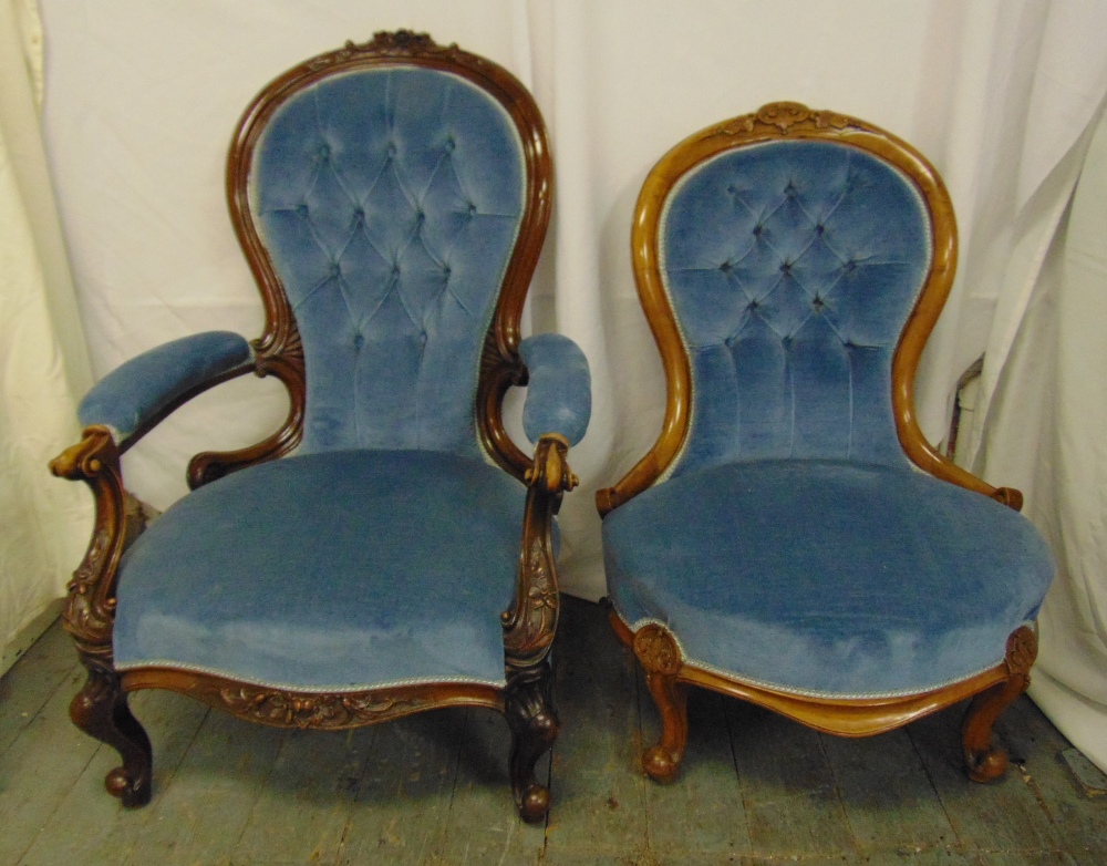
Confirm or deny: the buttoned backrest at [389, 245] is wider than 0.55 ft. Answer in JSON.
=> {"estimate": true}
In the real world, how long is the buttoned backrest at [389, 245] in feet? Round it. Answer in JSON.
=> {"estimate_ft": 2}
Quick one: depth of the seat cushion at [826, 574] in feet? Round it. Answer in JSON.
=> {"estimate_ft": 4}
